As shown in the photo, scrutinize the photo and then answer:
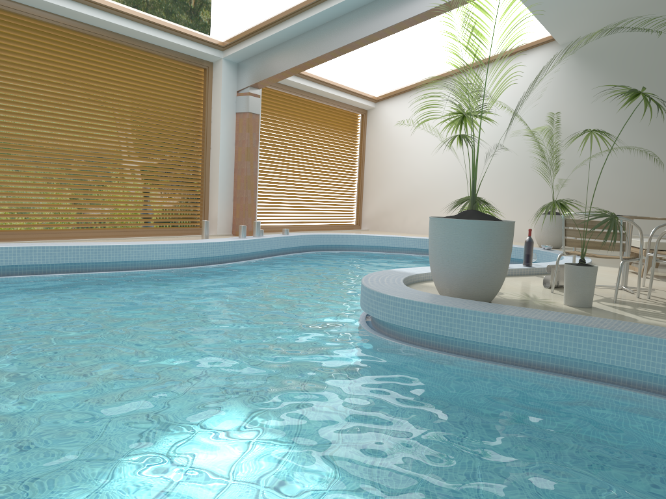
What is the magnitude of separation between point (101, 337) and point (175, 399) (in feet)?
4.47

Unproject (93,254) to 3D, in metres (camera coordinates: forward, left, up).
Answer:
(6.74, 2.80, -0.06)

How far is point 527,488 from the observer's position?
2.08 metres

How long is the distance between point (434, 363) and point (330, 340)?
0.81 m

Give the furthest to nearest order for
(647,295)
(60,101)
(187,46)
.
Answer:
(187,46) > (60,101) > (647,295)

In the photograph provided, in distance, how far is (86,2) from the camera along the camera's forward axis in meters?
7.66

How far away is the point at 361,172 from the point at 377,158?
0.53 m

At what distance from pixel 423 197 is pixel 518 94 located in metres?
3.09

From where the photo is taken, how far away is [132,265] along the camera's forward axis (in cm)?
717

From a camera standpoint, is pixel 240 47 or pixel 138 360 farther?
pixel 240 47

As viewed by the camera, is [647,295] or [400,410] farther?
[647,295]

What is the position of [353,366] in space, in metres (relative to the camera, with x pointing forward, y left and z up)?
(3.49, -0.12, -0.71)

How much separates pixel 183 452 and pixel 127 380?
3.16ft

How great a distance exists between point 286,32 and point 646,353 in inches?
304

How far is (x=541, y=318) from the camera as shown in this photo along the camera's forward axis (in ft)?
11.6

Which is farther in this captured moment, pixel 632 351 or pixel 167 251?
pixel 167 251

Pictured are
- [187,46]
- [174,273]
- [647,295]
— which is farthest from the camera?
[187,46]

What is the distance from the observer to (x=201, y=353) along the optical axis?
143 inches

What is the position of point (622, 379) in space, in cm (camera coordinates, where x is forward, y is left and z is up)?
(338, -169, -76)

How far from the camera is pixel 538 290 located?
535 cm

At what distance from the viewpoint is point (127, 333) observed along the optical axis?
13.2 feet

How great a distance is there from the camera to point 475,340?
147 inches

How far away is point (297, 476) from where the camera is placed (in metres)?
2.09
